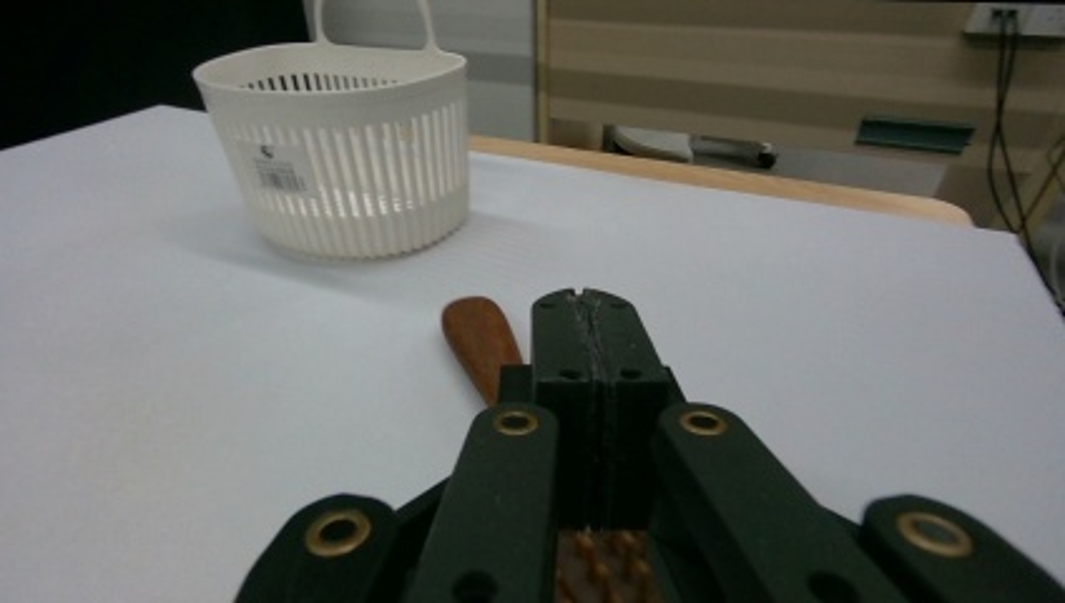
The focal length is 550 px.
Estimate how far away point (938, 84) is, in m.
1.150
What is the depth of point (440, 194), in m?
0.329
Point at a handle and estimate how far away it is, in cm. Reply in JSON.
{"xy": [478, 332], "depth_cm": 24.5}
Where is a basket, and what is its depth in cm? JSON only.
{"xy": [337, 119], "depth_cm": 27.4}
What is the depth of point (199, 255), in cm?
34.1
